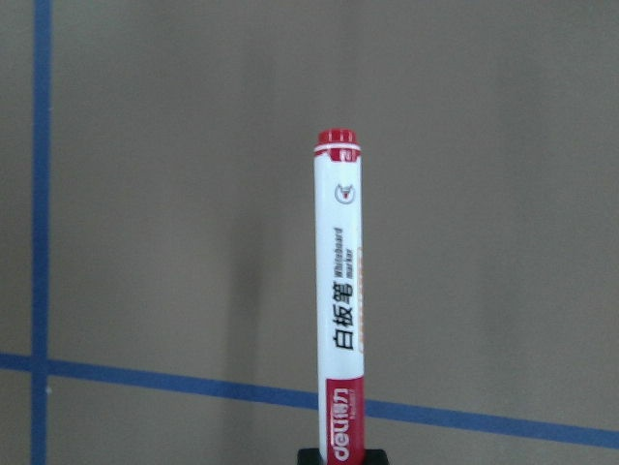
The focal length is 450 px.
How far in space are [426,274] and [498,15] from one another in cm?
16.3

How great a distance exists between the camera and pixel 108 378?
290 millimetres

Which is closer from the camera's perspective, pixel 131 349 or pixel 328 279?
pixel 328 279

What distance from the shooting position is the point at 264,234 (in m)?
0.281

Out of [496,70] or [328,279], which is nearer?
[328,279]

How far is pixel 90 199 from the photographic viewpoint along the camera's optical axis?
287 mm

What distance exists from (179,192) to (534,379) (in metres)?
0.253

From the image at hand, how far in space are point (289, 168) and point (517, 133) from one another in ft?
0.463

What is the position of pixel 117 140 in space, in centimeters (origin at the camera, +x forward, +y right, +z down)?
(28.4, -12.2, -5.9)

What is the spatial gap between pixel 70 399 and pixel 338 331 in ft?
0.767

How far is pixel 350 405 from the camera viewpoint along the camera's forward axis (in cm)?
14.4

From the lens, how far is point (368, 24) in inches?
10.88

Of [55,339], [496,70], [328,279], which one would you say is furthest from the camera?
[55,339]

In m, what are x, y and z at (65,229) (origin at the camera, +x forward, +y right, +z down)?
(0.289, -0.157, -0.003)

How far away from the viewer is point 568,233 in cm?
27.8

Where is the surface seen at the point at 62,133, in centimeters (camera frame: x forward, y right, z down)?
(28.7, -15.8, -6.5)

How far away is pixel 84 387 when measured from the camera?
29.1cm

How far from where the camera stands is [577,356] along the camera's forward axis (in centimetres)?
27.9

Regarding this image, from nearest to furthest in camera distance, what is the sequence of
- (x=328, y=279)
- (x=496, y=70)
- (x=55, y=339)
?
(x=328, y=279) < (x=496, y=70) < (x=55, y=339)

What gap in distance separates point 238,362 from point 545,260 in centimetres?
20.3

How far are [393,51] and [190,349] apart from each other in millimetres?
225

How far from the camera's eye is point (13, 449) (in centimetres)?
29.6
